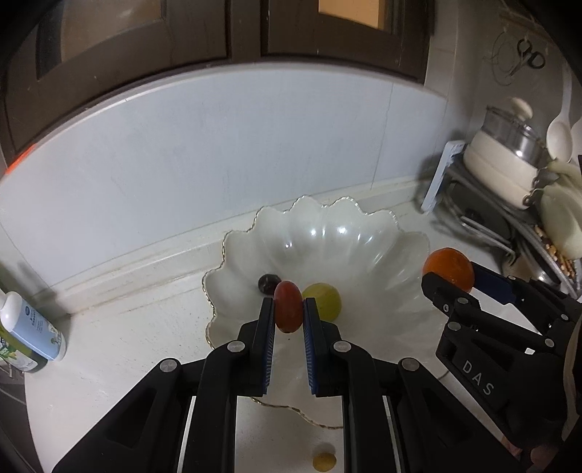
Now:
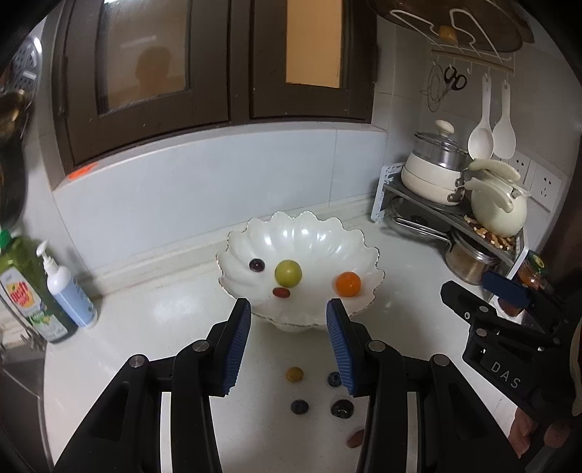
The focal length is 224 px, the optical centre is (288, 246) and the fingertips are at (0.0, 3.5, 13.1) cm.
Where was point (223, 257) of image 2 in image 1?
[215, 275]
